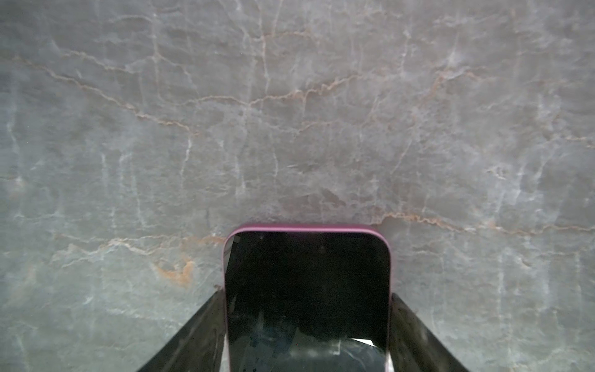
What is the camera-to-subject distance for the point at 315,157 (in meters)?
0.091

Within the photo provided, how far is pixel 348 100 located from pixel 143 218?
105 mm

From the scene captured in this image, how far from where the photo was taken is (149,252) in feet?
0.319

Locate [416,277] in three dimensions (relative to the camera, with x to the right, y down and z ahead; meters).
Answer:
(0.052, 0.041, 0.097)

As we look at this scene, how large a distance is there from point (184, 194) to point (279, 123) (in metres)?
0.053

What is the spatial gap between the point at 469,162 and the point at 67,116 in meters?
0.176

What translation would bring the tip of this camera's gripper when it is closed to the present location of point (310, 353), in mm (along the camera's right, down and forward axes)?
(3, 24, 3)

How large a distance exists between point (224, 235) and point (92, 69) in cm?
8.6

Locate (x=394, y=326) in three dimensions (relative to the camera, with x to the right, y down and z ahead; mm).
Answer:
(37, 54, 84)

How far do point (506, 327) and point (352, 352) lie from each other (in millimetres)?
75

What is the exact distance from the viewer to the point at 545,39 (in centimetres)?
8.5

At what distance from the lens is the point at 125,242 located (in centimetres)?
9.7

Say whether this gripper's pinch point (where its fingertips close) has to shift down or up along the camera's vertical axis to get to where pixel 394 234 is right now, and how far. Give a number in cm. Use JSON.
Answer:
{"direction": "up", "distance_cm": 2.9}

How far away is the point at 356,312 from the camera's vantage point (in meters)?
0.094

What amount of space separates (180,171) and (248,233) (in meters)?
0.040

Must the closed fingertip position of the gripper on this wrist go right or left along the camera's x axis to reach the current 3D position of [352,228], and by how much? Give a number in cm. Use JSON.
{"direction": "right", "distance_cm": 2.2}

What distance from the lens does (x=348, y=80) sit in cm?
8.8

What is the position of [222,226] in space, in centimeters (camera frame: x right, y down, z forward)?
(-3.8, 1.8, 9.5)

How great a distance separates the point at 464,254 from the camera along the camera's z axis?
3.75 inches

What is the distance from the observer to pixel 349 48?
8.6 cm

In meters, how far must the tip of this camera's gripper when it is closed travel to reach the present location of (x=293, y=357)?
0.026

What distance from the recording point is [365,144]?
0.090m
